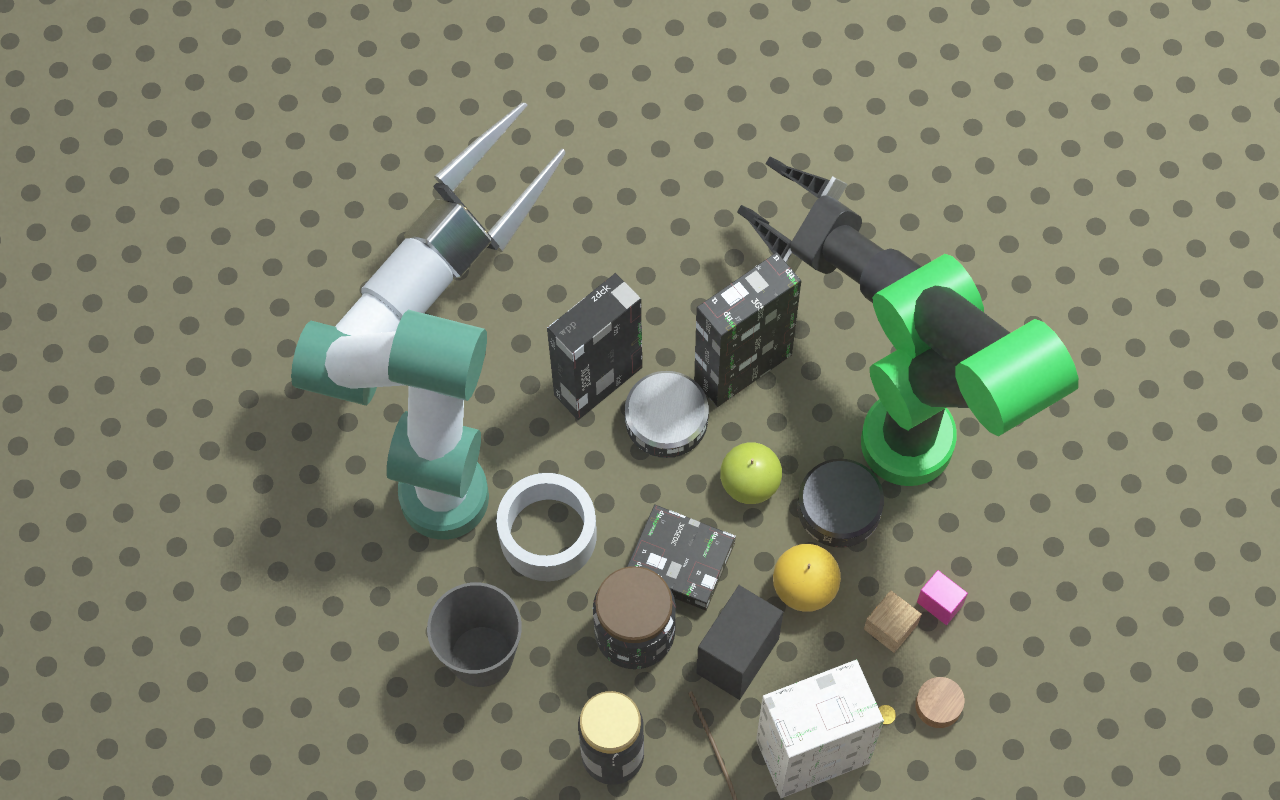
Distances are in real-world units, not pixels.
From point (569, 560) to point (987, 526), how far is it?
0.424 metres

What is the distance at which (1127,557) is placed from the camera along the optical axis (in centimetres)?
240.1

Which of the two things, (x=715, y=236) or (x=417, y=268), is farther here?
(x=715, y=236)

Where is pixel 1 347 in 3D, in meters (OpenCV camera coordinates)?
(-0.664, -0.055, 2.498)

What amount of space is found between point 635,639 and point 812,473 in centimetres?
26.6

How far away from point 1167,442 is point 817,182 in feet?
1.471

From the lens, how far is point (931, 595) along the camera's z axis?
2.344 m

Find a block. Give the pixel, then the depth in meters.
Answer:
(942, 597), 2.344 meters

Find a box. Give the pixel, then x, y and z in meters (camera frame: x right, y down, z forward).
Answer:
(739, 642), at (0.094, 0.230, 2.273)

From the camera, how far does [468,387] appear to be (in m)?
2.197

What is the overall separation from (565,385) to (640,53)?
432 millimetres

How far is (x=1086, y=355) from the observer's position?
8.150ft

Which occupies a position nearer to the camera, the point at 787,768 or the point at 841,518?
the point at 787,768

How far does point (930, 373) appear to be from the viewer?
2191mm

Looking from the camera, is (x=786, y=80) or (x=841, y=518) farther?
(x=786, y=80)

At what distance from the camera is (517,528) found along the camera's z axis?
95.19 inches

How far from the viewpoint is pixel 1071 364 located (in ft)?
6.669

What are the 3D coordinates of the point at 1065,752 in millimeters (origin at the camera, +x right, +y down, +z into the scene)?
(412, 342, 2327)

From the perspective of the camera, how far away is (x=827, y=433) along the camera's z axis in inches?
96.61
